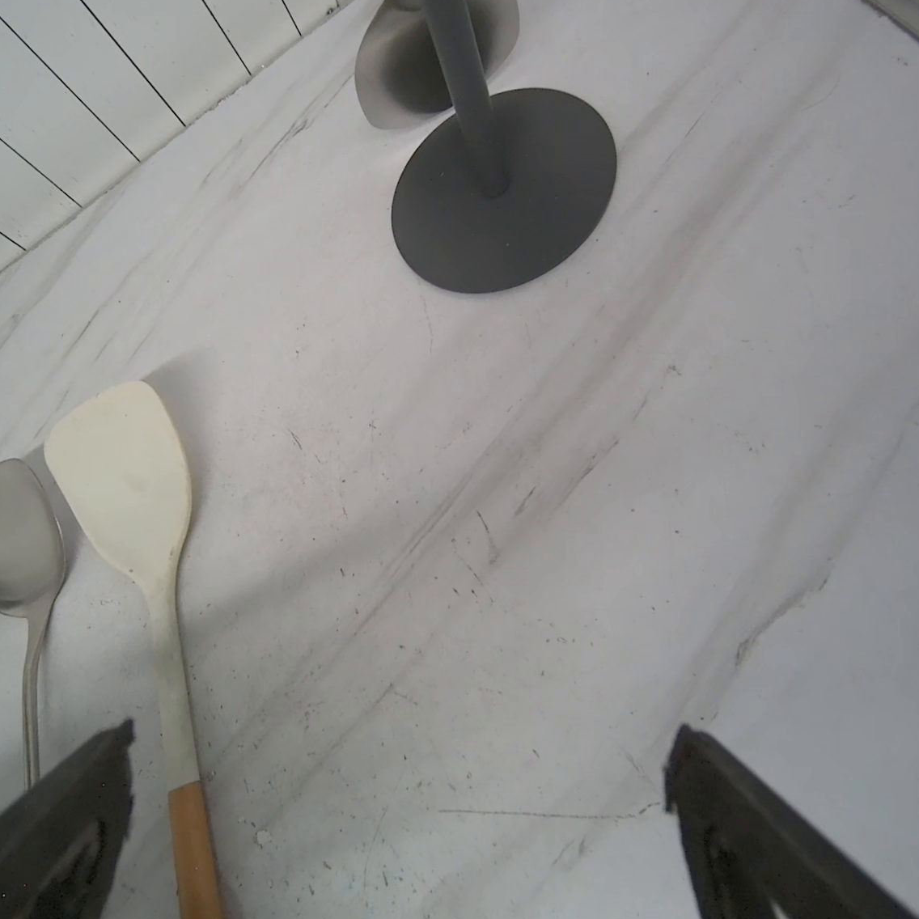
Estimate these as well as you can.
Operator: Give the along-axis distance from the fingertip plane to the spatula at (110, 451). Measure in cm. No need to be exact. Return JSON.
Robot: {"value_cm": 25}
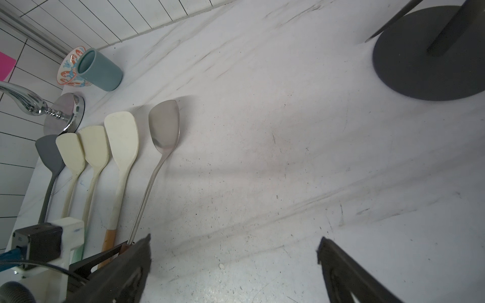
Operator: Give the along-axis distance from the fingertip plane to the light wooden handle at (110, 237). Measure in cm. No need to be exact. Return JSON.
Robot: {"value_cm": 16}
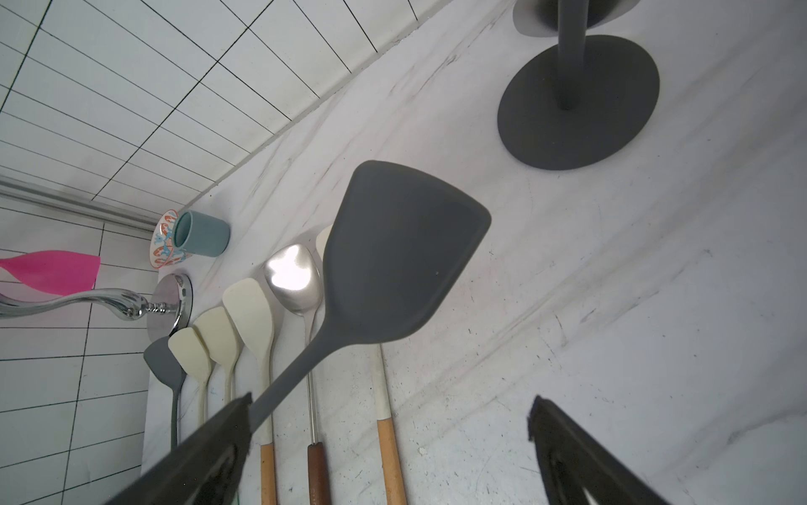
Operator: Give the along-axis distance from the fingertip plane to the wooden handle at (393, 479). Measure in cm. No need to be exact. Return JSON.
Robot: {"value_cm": 10}
